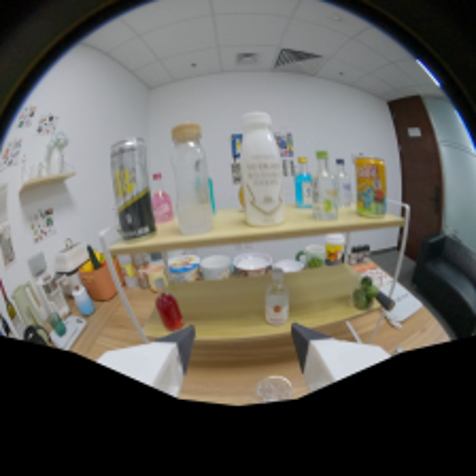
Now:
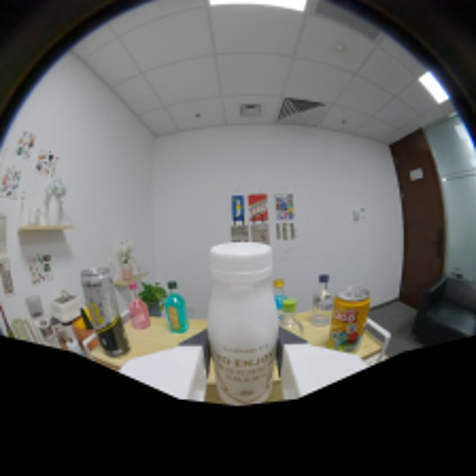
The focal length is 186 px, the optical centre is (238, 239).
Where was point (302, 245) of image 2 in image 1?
hidden
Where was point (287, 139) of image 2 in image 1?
[285, 84]
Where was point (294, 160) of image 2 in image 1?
[292, 103]
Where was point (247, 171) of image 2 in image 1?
[245, 111]
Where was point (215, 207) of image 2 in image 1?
[214, 146]
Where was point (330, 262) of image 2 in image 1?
hidden
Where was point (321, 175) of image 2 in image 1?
[320, 118]
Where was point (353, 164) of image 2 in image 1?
[351, 112]
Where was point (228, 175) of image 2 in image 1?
[226, 116]
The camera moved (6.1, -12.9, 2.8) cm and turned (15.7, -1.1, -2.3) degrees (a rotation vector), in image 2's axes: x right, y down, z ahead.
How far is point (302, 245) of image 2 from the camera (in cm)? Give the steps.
Match in image 1: hidden, so can't triangulate
Depth by eye ≈ 200.0 cm
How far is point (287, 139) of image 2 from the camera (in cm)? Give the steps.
Match in image 1: (285, 84)
Lens distortion: too large to triangulate
Depth by eye ≈ 196.0 cm
